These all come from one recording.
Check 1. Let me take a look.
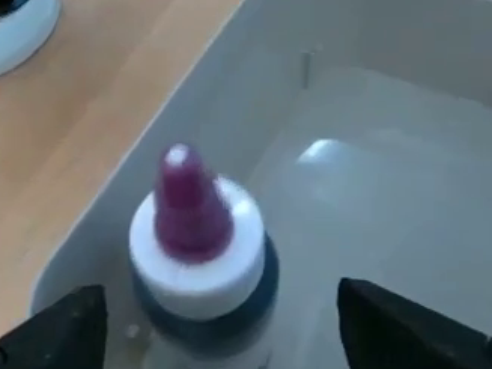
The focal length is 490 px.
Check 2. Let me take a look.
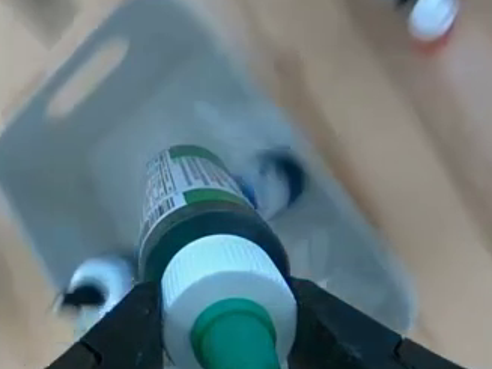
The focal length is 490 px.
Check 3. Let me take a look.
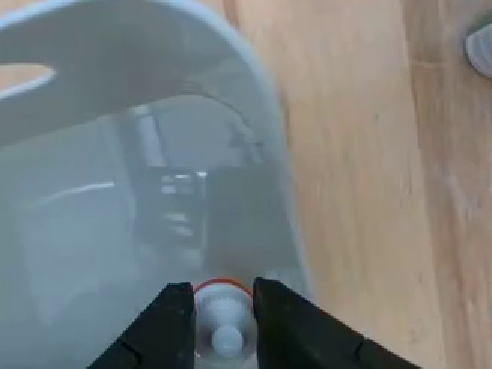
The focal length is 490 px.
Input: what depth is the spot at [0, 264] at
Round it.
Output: 0.16 m
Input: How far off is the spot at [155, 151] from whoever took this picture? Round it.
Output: 0.15 m
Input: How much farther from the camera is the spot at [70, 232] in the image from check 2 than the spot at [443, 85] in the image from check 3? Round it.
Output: 0.13 m
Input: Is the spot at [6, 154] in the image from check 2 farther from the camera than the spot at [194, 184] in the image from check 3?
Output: Yes
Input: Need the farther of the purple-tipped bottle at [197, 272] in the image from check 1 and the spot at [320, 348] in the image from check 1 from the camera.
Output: The spot at [320, 348] in the image from check 1
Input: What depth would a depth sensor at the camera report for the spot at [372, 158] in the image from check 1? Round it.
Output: 0.22 m
